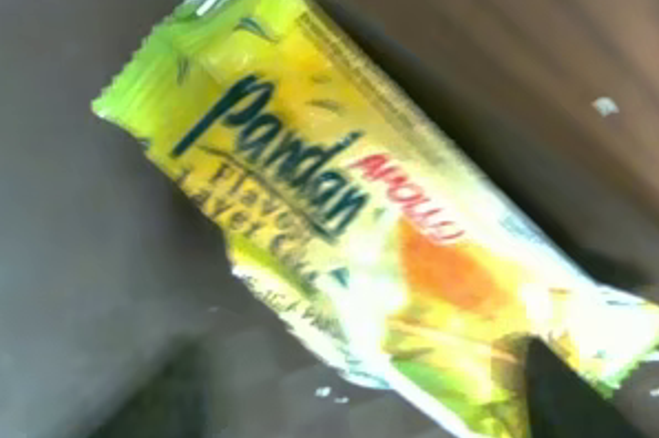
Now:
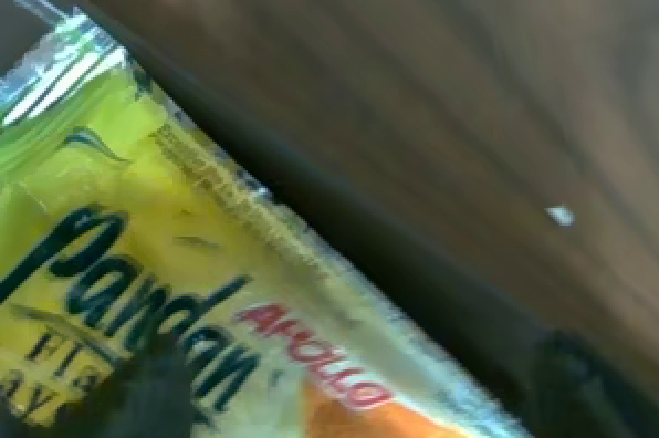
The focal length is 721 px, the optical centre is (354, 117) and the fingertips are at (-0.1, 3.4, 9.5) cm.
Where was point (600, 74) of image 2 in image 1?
out of view
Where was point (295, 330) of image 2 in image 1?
[394, 176]
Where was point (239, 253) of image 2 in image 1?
[354, 112]
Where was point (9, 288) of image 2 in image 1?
[199, 131]
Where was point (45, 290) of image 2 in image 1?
[222, 134]
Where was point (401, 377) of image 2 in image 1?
[475, 219]
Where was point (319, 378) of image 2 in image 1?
[412, 215]
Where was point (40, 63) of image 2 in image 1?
out of view
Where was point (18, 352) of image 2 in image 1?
[205, 176]
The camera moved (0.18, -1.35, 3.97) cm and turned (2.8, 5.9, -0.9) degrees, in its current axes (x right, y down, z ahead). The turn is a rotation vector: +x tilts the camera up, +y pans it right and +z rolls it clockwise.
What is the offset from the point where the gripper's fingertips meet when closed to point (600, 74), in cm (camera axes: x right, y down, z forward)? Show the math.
Match in image 1: out of view, so can't triangulate
Estimated depth ≈ 16.2 cm
Right of the camera = (x - centre x) × depth / focal length = (600 - 354) × 16.2 / 721 = 5.5 cm
Down from the camera = (y - centre y) × depth / focal length = (74 - 117) × 16.2 / 721 = -1.0 cm
Offset = (right, down, depth) - fingertips = (5.5, -1.0, 16.2) - (-0.1, 3.4, 9.5) = (5.6, -4.4, 6.7) cm
If I closed now, would that point be between the fingertips? no
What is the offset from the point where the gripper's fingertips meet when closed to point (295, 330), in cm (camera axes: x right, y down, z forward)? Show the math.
Match in image 1: (394, 176)
Lens distortion: small
With the camera's turn undone = (394, 176) rotated by (-2.8, -5.9, 0.9) degrees = (318, 212)
Shift in y = 212 - 330 = -118 px
Pixels from centre = 212 - 117 = 95 px
Depth = (focal length × move down - pixels from centre × move ahead) / shift = (721 × (-1.35) - 95 × 3.97) / (-118) = (-973.35 - 377.15) / (-118) = -1350.5 / (-118) = 11.4 cm
Right of the camera = (x - centre x) × depth / focal length = (295 - 354) × 11.4 / 721 = -0.9 cm
Down from the camera = (y - centre y) × depth / focal length = (330 - 117) × 11.4 / 721 = 3.4 cm
Offset = (right, down, depth) - fingertips = (-0.9, 3.4, 11.4) - (-0.1, 3.4, 9.5) = (-0.8, 0.0, 1.9) cm
If I closed now, would that point be between the fingertips? no
